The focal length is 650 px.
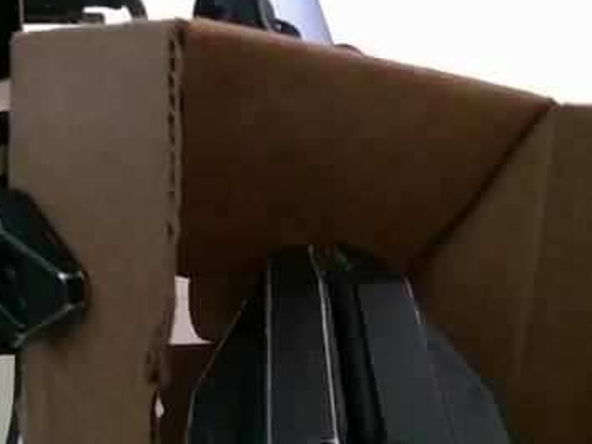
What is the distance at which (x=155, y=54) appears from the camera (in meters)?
0.067

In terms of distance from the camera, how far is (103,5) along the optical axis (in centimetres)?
18.8

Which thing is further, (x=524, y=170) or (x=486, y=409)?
(x=524, y=170)

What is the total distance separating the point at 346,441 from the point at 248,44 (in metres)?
0.046

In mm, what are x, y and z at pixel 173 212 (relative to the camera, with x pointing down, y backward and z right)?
(-1, -67, -13)

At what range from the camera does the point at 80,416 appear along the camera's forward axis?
0.101m

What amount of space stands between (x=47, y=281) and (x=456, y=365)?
2.25 inches

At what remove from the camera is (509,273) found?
0.354 feet

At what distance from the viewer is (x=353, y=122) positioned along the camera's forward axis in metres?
0.089

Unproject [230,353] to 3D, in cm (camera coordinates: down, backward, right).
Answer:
(1.4, -7.1, -0.7)

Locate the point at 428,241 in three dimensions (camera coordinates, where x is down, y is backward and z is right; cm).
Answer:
(0.3, -11.1, 2.2)

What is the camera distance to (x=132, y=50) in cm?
7.1

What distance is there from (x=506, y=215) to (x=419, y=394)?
0.050m

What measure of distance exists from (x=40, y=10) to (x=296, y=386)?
14.9 cm

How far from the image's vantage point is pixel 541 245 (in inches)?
4.09

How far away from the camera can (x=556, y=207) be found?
0.335 ft

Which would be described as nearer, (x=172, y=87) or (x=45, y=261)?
(x=172, y=87)

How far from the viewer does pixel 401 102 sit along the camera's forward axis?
0.296 feet

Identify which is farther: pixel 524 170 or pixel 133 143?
pixel 524 170

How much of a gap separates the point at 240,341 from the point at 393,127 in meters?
0.038
